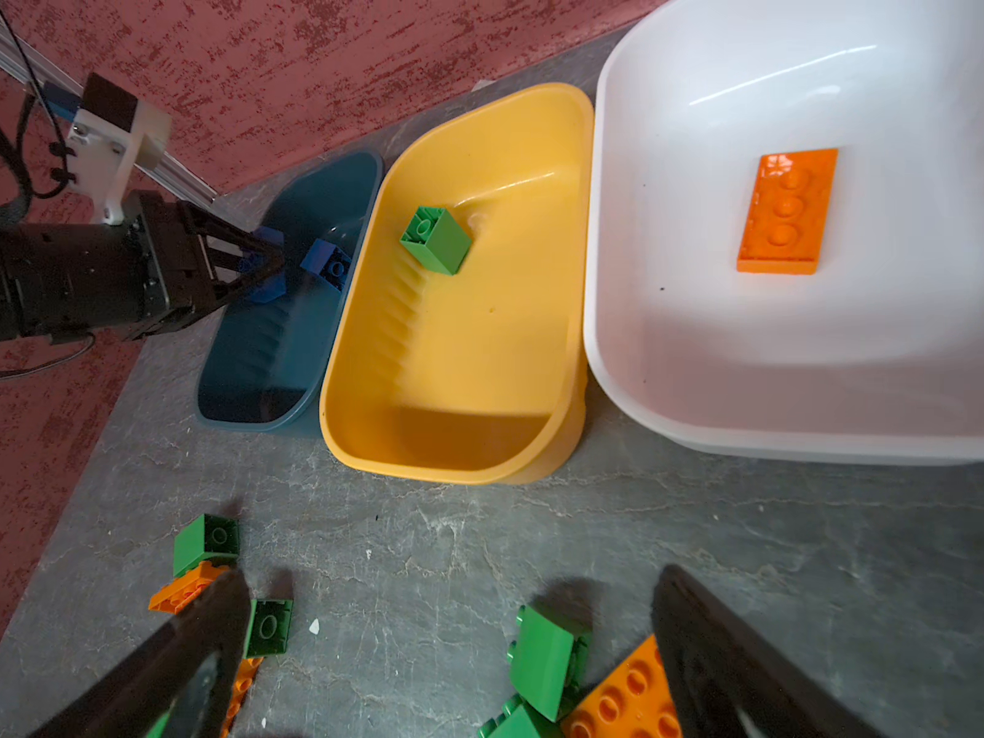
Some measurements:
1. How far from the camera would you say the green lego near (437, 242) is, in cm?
30.8 cm
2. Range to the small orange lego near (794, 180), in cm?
21.3 cm
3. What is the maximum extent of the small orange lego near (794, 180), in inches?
2.5 in
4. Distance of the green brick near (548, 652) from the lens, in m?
0.180 m
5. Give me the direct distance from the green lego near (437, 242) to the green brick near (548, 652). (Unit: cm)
24.3 cm
